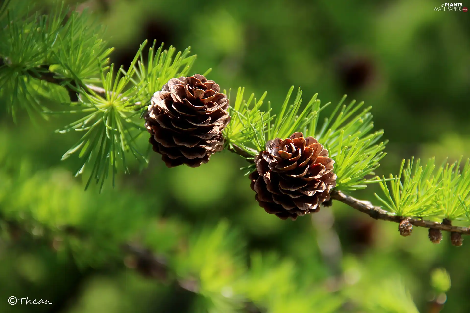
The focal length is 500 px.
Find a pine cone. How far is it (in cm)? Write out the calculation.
Location: (187, 120)
Edge pixels: (173, 166), (201, 75)
Apparent size = sqrt((201 - 173)**2 + (166 - 75)**2) = 95 px
Physical size ~ 2.9 cm
Depth = focal length * physical size / apparent size = 500 * 2.9 / 95 = 15.3 cm
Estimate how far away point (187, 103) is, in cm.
15.1
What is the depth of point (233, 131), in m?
0.160
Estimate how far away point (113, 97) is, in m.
0.161
